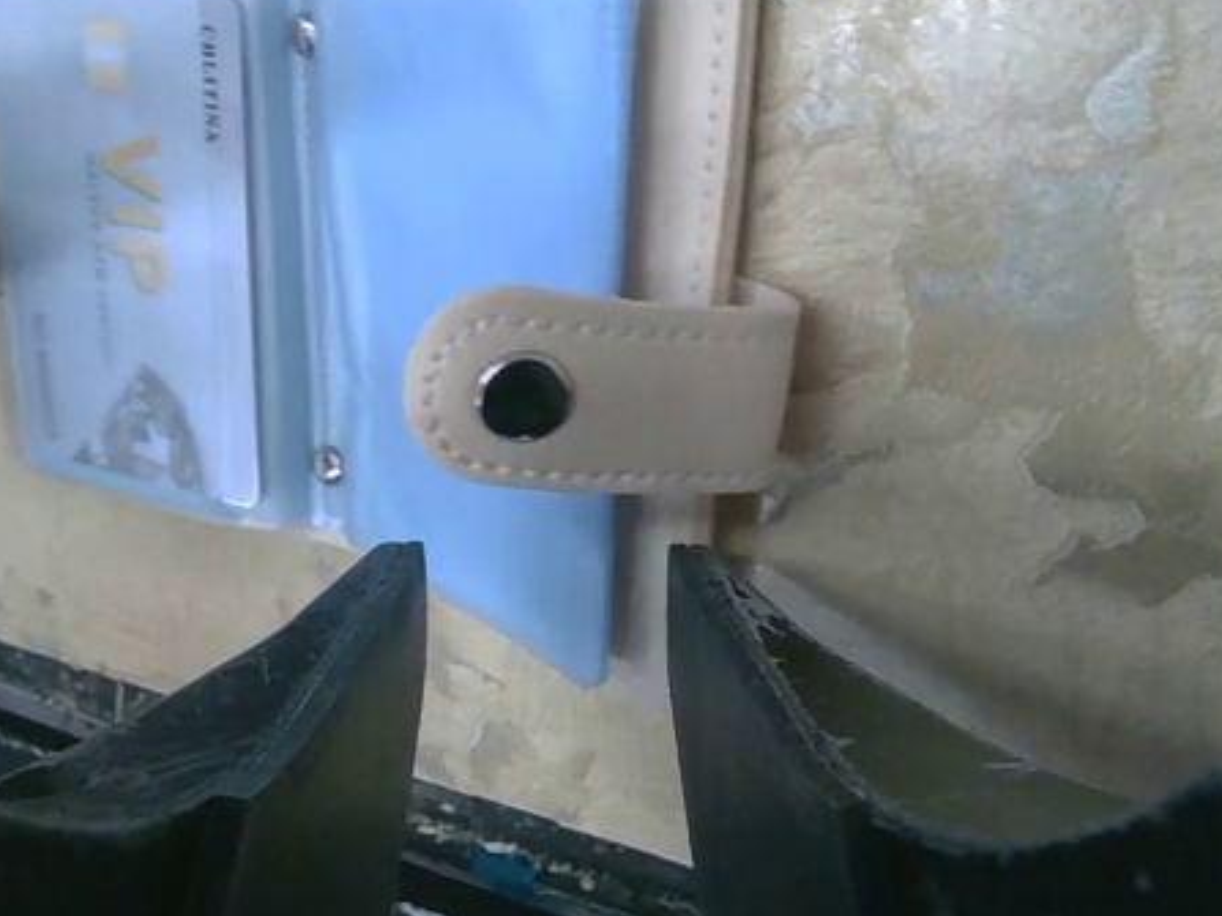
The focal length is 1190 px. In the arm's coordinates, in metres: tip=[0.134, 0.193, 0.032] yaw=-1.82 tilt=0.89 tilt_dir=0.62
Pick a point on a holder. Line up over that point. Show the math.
Holder: at (701, 116)
Spot straight below the gripper: (612, 550)
Error right in the image: about 0.008 m
Error up in the image: about 0.057 m
Image right, in the arm's axes = (cos(yaw), sin(yaw)) = (cos(-1.82), sin(-1.82)) = (-0.247, -0.969)
Image up, in the arm's axes = (-sin(yaw), cos(yaw)) = (0.969, -0.247)
Move = error right * image right + error up * image up = 0.008 * (-0.247, -0.969) + 0.057 * (0.969, -0.247) = (0.053, -0.022) m
New position = tip + move = (0.134, 0.193) + (0.053, -0.022) = (0.187, 0.171) m
Length of the move = sqrt(0.053^2 + (-0.022)^2) = 0.057 m
Already lined up (within 0.02 m)? 0.057 >= 0.02, so no
